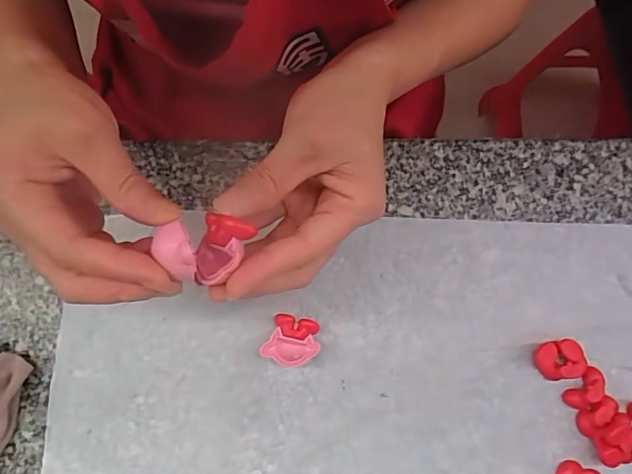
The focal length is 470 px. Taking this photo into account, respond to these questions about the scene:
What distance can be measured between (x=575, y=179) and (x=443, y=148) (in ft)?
0.33

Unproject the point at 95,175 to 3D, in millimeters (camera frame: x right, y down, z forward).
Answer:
(-98, -27, 207)

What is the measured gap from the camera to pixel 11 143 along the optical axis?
0.20 metres

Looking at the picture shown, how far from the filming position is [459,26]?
31.2 centimetres

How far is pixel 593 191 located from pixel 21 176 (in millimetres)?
362

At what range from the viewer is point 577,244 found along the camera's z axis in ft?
1.10

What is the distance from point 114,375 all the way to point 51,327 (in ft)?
0.19

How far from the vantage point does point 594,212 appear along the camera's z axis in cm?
34.2

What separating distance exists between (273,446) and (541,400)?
18.6 cm

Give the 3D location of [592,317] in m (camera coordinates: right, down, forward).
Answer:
(0.194, 0.057, 0.327)

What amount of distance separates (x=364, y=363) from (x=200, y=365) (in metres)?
0.12

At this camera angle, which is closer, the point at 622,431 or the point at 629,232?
the point at 622,431

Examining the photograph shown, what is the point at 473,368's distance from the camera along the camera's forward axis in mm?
323

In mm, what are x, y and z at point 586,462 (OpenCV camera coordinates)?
(180, 150, 310)

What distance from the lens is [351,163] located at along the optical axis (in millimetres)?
224

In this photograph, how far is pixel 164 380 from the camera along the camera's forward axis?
0.32 metres

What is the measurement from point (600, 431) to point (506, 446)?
0.197ft

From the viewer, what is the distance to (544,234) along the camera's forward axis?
338 mm

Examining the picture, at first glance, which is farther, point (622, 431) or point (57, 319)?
point (57, 319)

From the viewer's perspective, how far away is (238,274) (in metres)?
0.21
